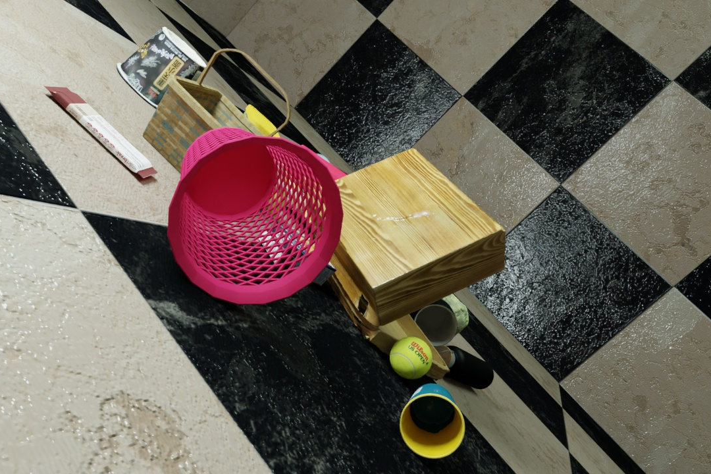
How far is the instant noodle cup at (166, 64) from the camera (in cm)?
110.6
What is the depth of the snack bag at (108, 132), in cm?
75.5
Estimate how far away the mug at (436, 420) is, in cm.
79.1
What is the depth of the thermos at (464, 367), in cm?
119.8
